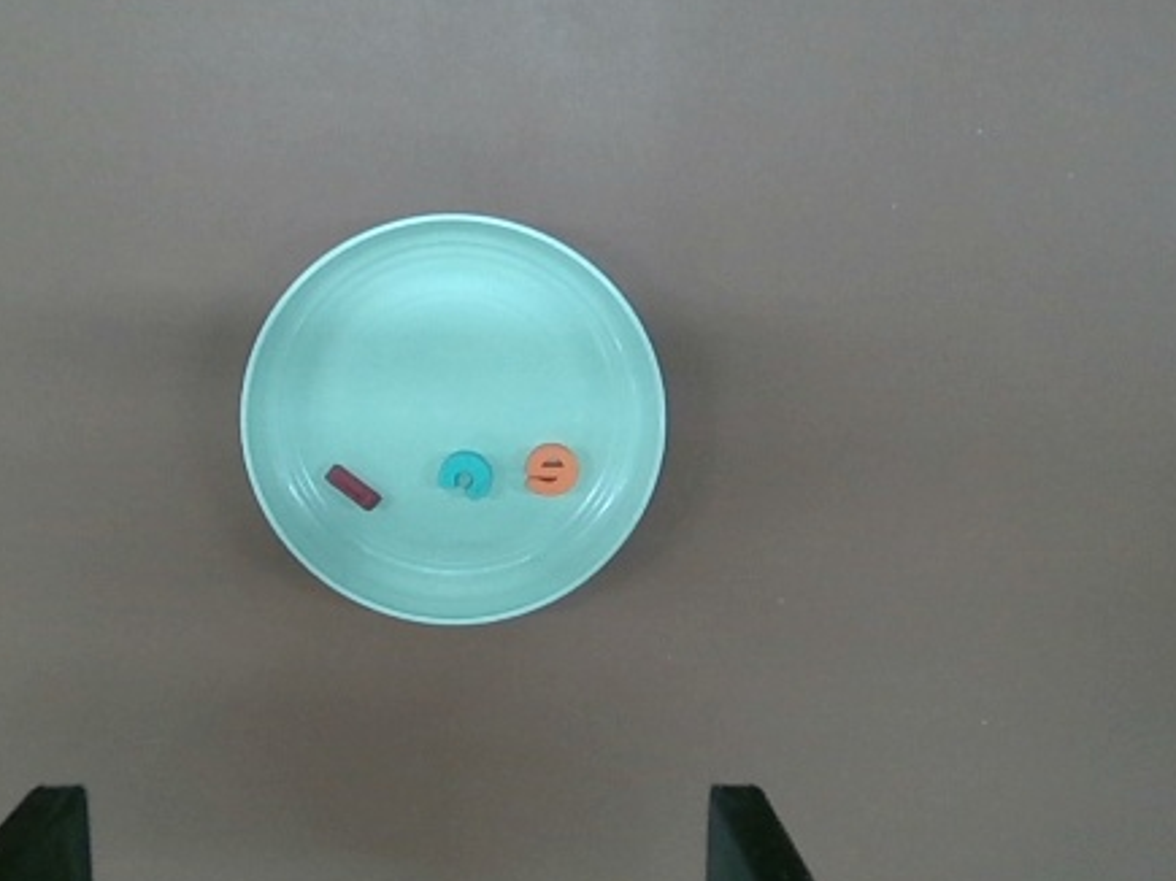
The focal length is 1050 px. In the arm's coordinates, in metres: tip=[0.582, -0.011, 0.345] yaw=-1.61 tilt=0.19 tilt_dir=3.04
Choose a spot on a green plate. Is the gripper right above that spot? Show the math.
Green plate: at (444, 333)
Going straight down, the gripper lands at: (453, 342)
Gap right in the image ≈ -0.004 m
Gap up in the image ≈ 0.005 m
Image right, in the arm's axes = (cos(yaw), sin(yaw)) = (cos(-1.61), sin(-1.61)) = (-0.039, -0.999)
Image up, in the arm's axes = (-sin(yaw), cos(yaw)) = (0.999, -0.039)
Move = gap right * image right + gap up * image up = -0.004 * (-0.039, -0.999) + 0.005 * (0.999, -0.039) = (0.005, 0.004) m
Goal = tip + move = (0.582, -0.011) + (0.005, 0.004) = (0.587, -0.007) m
Length of the move = sqrt(0.005^2 + 0.004^2) = 0.006 m
Lined up (within 0.02 m)? 0.006 < 0.02, so yes
